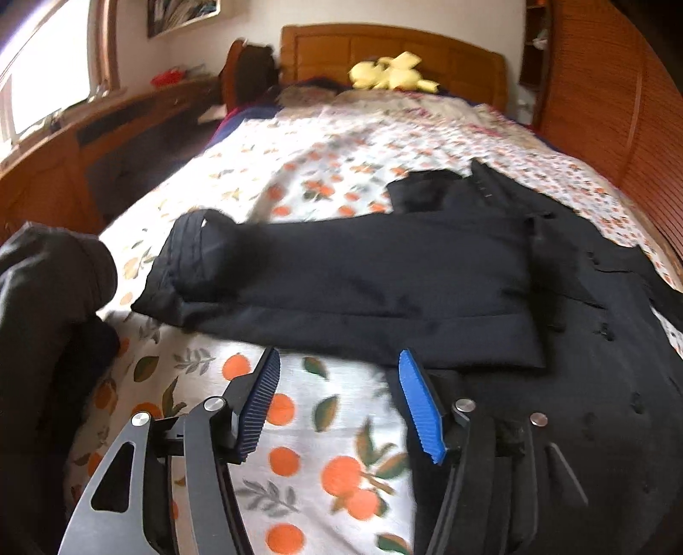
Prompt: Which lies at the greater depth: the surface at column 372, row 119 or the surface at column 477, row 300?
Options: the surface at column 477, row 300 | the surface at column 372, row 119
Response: the surface at column 372, row 119

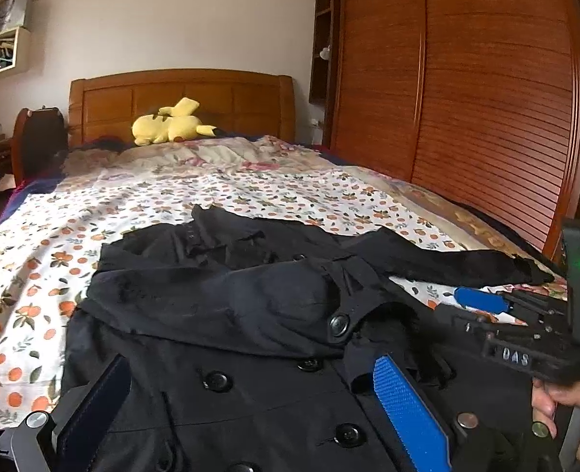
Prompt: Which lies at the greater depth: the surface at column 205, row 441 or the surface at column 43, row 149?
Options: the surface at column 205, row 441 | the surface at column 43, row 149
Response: the surface at column 43, row 149

